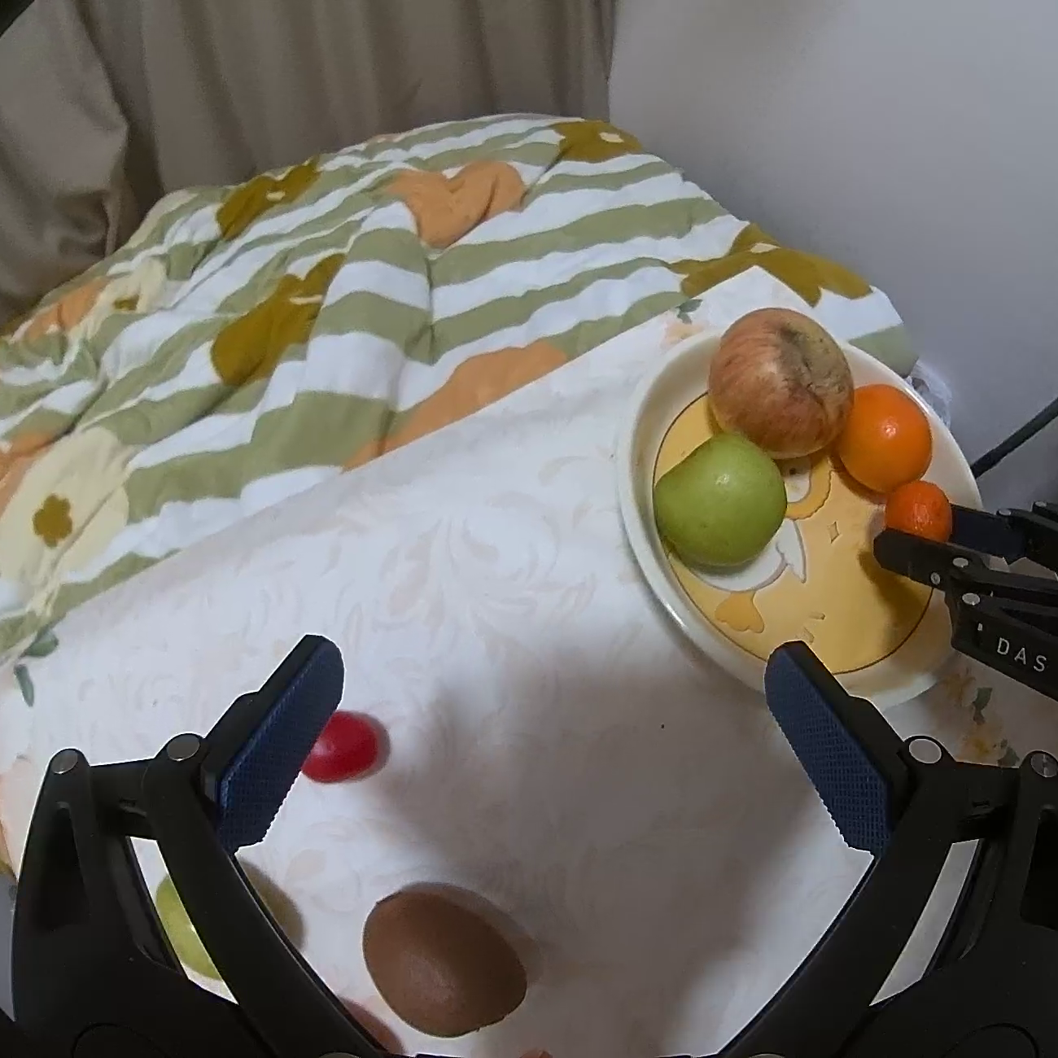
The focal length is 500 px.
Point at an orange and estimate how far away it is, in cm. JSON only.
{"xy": [886, 436], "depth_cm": 19.9}
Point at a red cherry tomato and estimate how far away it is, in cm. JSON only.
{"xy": [345, 745], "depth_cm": 15.7}
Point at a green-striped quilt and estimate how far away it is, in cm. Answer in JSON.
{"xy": [276, 326], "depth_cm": 49.7}
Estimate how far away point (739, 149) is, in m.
0.738
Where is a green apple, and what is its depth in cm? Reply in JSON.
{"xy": [719, 501], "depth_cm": 17.4}
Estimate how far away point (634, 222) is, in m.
0.637
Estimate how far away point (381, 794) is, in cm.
16.5
